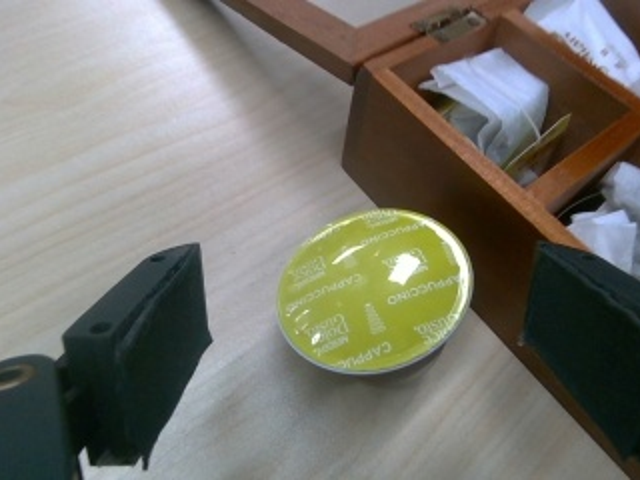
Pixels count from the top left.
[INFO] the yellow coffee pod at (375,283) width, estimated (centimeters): 5
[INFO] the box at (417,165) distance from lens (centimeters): 14
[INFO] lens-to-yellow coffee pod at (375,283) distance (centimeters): 11
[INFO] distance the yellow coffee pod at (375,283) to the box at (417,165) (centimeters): 5
